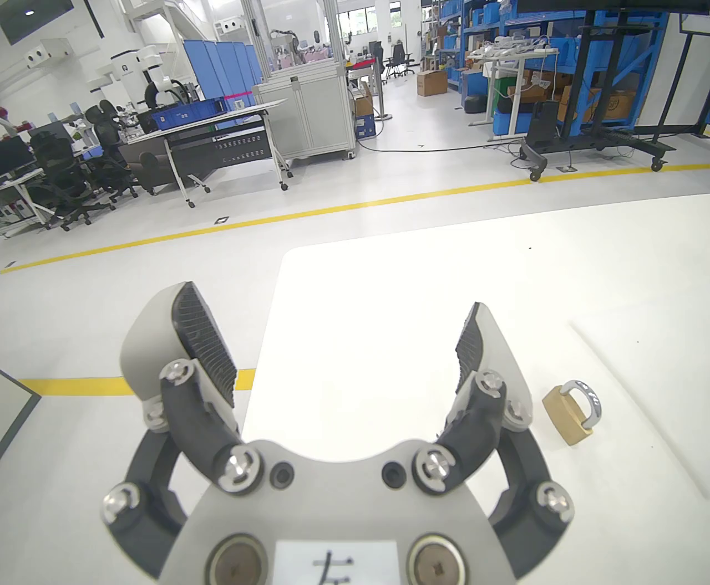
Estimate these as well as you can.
**Question:** Looking at this photo, would you say the point at 390,9 is nearer to the camera than the point at 325,95?
**Answer:** No.

**Question:** If I'm looking through this camera, how far away is the point at 351,38? Reply in plain English.
**Answer:** Maybe 5.36 metres.

**Question:** Depth of the point at 439,144 from the viewer? Reply in plain English.
**Answer:** Approximately 2.86 metres.

**Question:** Please report the distance between the lens and the point at 312,30. Reply in plain English.
**Answer:** I'd estimate 2.45 metres.

**Question:** Roughly how far is the point at 312,30 from the point at 351,38 in the actual scene? Reply in plain English.
**Answer:** 4.11 metres or so.

**Question:** nearer the camera? the point at 278,398 or the point at 140,135
Reply in plain English.
**Answer:** That's the point at 278,398.

